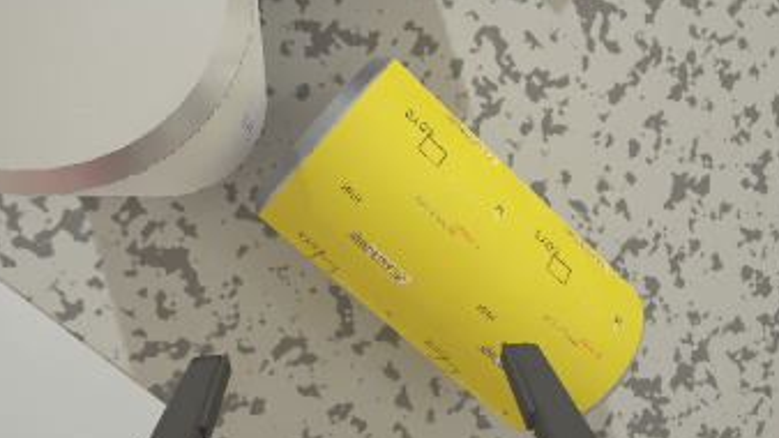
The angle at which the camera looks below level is 77°.
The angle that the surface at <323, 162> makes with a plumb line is 73°.
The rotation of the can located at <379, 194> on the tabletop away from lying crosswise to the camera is 41°.
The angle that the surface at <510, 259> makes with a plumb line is 81°.
